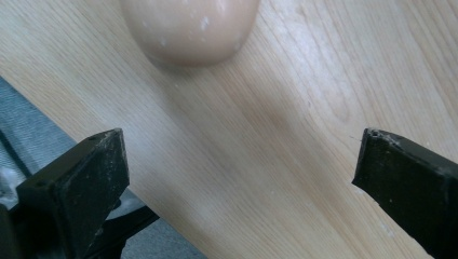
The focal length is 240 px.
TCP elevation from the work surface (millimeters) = 20
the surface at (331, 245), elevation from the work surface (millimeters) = 0
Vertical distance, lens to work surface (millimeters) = 123
